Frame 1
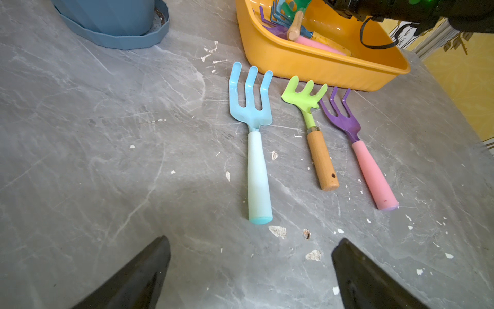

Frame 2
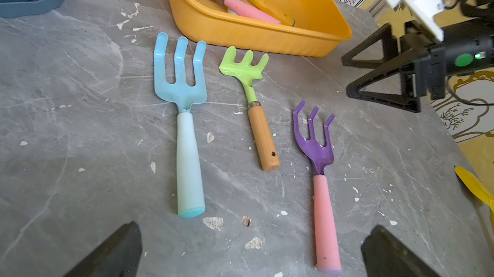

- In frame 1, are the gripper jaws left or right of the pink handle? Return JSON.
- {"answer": "left"}
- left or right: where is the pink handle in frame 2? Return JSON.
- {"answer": "right"}
